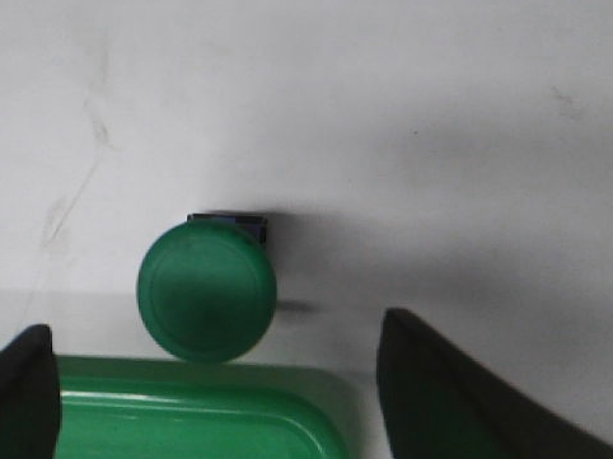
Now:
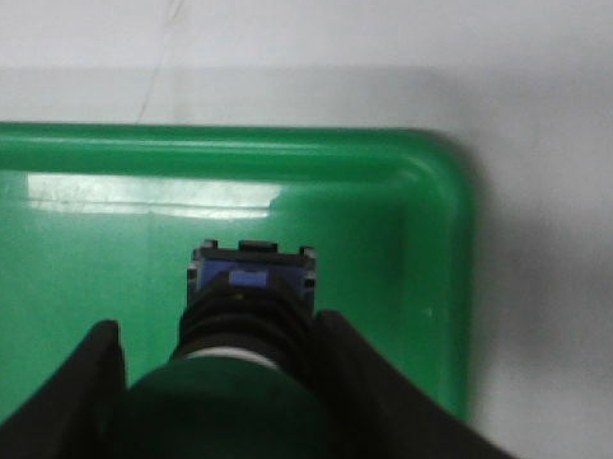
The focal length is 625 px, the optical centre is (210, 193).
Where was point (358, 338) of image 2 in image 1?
on the gripper
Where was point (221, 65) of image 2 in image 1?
[100, 291]
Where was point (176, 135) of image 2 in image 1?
hidden
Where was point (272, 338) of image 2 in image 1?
moved
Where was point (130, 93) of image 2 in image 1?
[2, 316]
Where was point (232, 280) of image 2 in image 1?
out of view
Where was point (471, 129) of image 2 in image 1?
[352, 369]
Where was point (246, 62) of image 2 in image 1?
[125, 290]
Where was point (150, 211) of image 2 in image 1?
hidden
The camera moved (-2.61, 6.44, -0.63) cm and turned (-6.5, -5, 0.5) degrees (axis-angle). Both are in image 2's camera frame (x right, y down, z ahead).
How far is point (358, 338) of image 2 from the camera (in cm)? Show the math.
In image 1: it moves with the camera, so can't triangulate
Depth by eye: about 10.2 cm
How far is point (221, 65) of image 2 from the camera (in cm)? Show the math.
In image 1: (100, 291)
Lens distortion: small
Without the rotation = (100, 291) rotated by (6.5, 5, -0.5) degrees = (157, 219)
Disparity in y = 219 - 65 = 154 px
Pixels from centre = 219 - 193 = 26 px
Depth = (focal length * move down - pixels from centre * move ahead) / disparity = (625 * 6.44 - 26 * (-0.63)) / 154 = (4025 - (-16.38)) / 154 = 4041.38 / 154 = 26.2 cm
